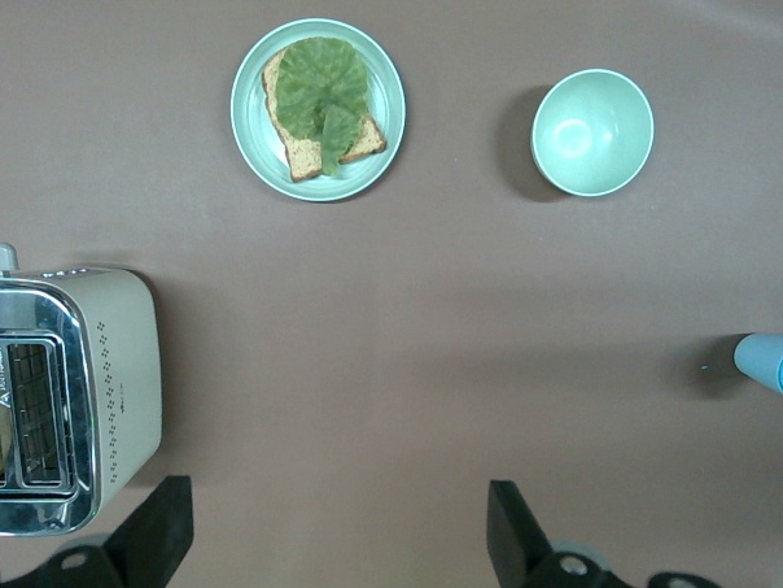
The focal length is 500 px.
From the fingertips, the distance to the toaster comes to 39 cm.
